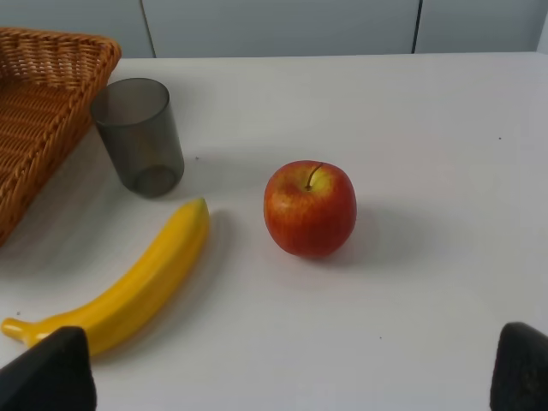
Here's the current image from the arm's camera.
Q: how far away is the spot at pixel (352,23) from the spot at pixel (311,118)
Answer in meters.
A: Approximately 0.200 m
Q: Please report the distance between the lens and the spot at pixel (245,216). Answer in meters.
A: Approximately 0.489 m
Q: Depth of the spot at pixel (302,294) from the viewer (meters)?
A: Approximately 0.429 m
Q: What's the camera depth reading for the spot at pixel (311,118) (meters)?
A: Approximately 0.579 m
